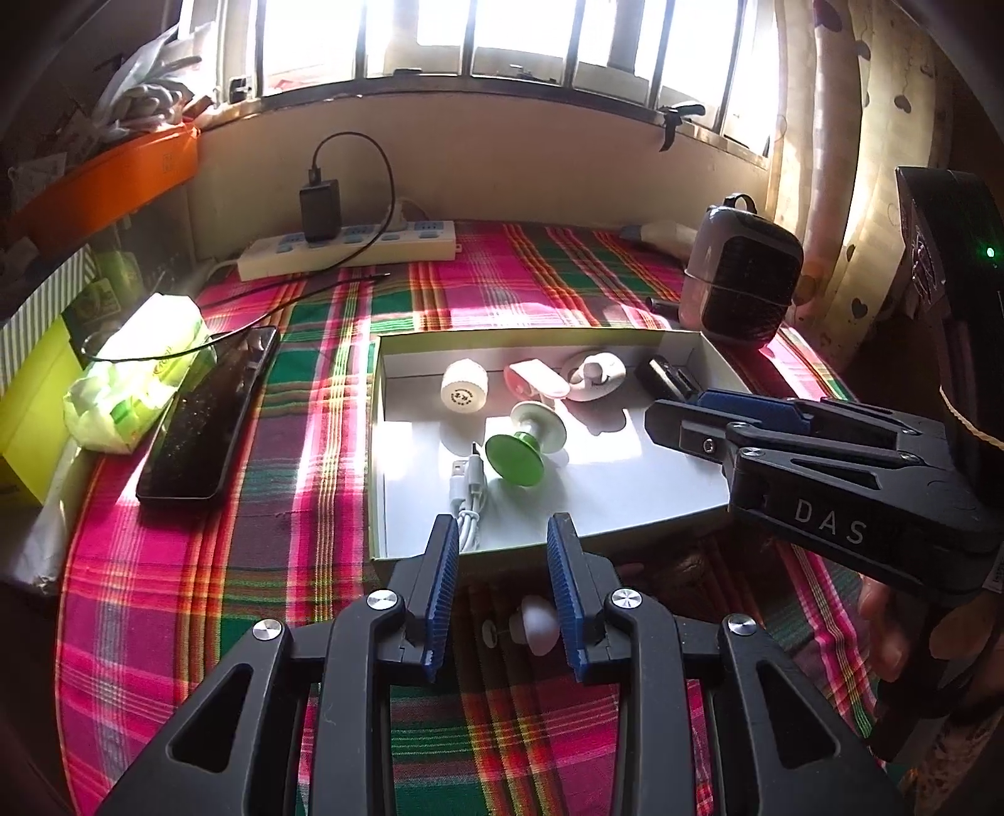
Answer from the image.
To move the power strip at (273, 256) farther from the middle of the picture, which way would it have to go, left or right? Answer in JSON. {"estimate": "left"}
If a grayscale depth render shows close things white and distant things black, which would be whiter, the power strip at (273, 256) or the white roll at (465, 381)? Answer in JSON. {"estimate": "the white roll"}
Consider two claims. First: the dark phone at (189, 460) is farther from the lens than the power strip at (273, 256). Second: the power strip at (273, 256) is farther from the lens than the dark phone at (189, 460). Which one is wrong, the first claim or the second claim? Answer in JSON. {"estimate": "the first claim"}
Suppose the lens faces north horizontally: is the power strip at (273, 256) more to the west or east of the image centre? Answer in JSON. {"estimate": "west"}
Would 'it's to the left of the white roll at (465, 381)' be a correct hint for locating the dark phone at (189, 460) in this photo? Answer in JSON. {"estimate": "yes"}
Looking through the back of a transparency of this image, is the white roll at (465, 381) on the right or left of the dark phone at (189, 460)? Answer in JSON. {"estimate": "left"}
